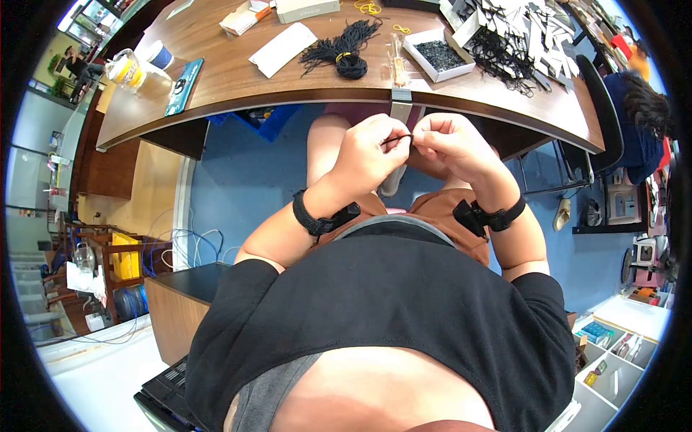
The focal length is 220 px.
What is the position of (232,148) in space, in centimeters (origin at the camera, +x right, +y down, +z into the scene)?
(-62.0, -33.1, 107.7)

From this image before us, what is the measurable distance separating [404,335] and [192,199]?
4.660ft

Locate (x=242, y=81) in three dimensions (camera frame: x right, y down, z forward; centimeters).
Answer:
(-20.4, -25.4, 35.4)

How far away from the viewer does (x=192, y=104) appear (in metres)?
0.369

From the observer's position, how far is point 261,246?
314 millimetres

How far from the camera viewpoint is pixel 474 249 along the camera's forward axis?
43.3 cm

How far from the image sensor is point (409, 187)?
3.429 feet

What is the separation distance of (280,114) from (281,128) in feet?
0.234

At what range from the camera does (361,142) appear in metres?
0.230

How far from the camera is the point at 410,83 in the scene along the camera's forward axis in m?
0.324

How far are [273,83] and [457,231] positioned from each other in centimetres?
48.6

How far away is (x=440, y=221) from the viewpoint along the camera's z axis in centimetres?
47.0

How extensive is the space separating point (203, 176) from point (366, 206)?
3.721ft

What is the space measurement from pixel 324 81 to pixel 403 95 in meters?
0.137

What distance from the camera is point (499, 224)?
0.854 ft

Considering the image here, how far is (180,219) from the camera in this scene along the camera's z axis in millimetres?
1119

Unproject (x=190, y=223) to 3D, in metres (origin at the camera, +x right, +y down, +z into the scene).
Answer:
(-0.968, 0.090, 1.147)

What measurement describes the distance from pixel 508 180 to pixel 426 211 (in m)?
0.292
